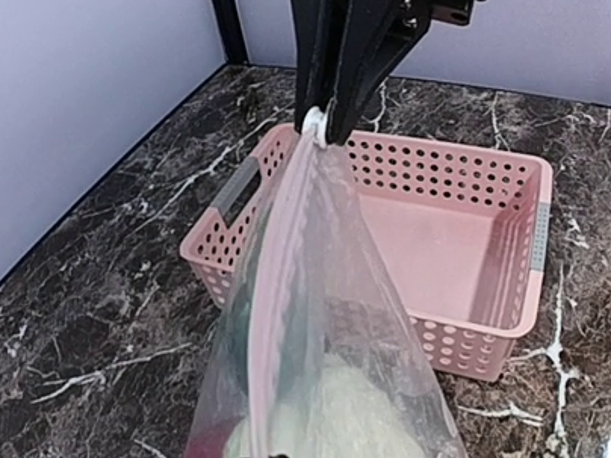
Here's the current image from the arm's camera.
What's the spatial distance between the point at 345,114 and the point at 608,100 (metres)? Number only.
0.709
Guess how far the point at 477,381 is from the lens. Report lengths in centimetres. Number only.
40.1
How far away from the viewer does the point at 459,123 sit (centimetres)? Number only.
65.9
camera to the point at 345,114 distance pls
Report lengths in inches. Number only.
7.6
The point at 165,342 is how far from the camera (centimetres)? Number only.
47.4
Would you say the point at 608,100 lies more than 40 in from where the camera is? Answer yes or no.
No
